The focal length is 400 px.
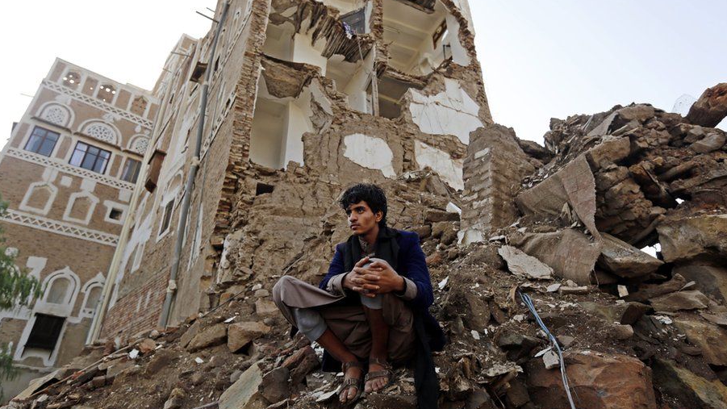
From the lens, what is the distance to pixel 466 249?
4006 mm

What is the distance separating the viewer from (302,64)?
11.0 metres

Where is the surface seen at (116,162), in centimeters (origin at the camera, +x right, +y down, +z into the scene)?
(-1303, -222, 2099)

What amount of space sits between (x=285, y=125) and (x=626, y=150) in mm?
9386

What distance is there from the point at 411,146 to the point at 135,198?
46.8 feet

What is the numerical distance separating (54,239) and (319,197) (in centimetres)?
1543

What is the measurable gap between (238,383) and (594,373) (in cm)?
253

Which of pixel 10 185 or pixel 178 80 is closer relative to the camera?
pixel 10 185

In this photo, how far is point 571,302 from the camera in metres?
2.99

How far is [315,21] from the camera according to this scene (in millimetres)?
12208

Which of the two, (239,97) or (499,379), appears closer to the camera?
(499,379)

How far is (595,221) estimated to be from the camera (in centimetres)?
364

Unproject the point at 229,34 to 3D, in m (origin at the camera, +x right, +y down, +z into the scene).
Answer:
(-4.49, -5.70, 13.29)

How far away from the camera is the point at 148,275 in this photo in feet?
36.2

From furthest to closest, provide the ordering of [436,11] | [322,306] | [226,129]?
1. [436,11]
2. [226,129]
3. [322,306]

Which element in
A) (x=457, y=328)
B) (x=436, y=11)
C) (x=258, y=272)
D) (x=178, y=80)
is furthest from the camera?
(x=178, y=80)

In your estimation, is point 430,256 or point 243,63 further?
point 243,63

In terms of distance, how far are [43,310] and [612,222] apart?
65.2 feet

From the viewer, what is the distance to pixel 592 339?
2.60m

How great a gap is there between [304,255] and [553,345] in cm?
389

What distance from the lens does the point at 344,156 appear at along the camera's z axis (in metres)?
9.67

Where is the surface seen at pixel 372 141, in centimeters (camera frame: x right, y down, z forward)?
(23, -165, 1040)

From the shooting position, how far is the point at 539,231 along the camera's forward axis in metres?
3.78
